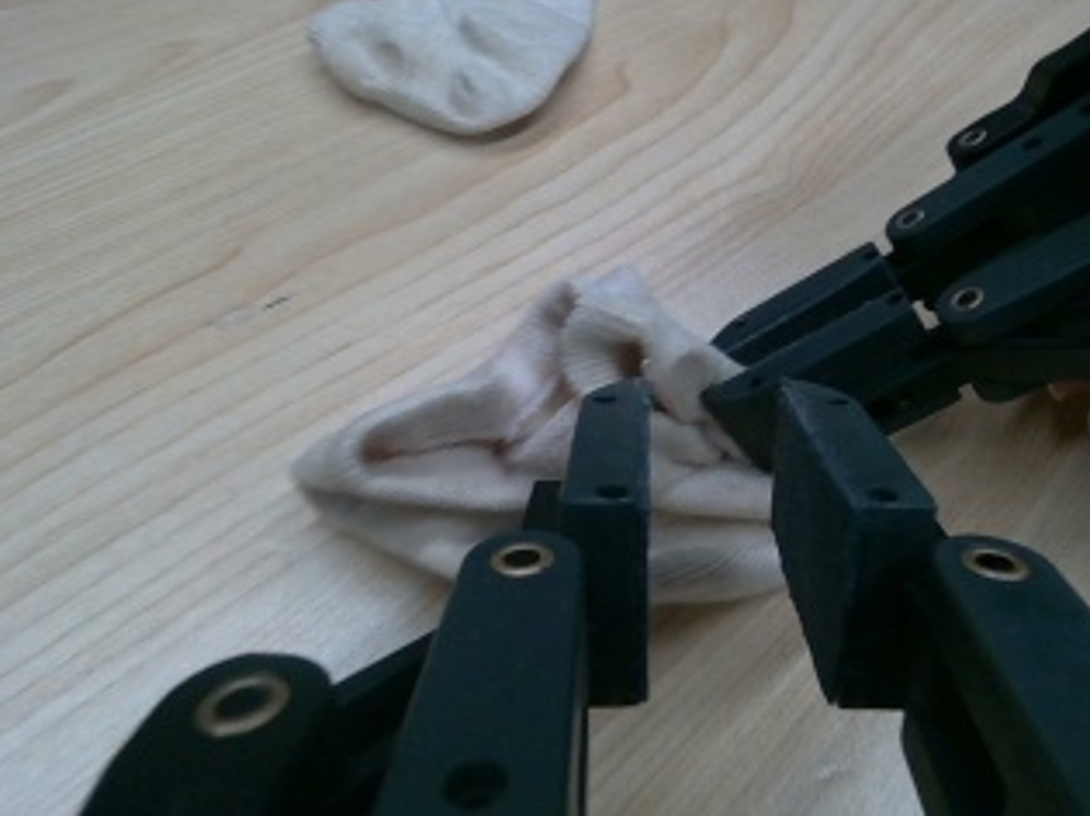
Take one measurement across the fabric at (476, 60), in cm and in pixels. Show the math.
Physical size ~ 7.2 cm
Edge pixels: (323, 60), (572, 60)
Apparent size = 572 - 323 = 249 px
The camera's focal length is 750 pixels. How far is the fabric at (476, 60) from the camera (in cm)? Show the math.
Depth = focal length * physical size / apparent size = 750 * 7.2 / 249 = 21.7 cm
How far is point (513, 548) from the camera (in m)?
0.070
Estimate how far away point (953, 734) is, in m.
0.067
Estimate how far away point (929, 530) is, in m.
0.072
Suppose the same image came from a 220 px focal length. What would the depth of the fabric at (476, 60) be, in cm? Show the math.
Depth = focal length * physical size / apparent size = 220 * 7.2 / 249 = 6.4 cm
